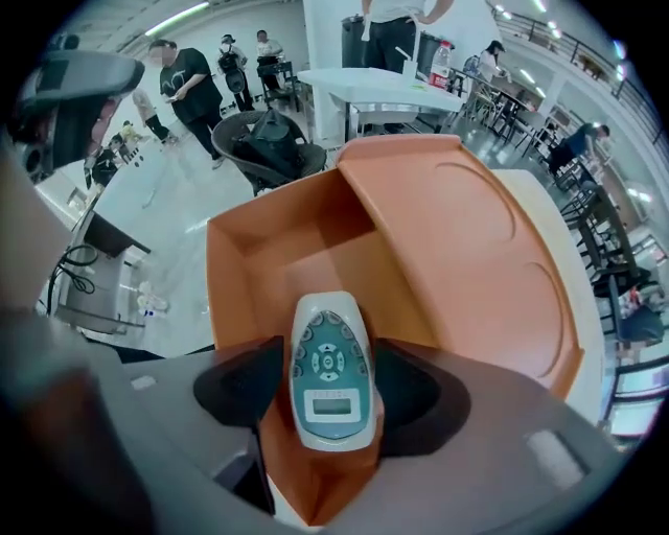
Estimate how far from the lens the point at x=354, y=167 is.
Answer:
11.9 centimeters.
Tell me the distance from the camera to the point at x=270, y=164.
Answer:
53.4 centimeters.
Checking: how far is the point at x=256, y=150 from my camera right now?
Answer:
46.9 centimeters.
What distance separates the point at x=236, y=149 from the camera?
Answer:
46.6 centimeters.
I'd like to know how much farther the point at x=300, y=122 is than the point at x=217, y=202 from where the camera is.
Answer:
57.1 centimeters.
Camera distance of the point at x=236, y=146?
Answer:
45.1 centimeters.
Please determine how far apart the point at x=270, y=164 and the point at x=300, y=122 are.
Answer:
200.1 centimeters.
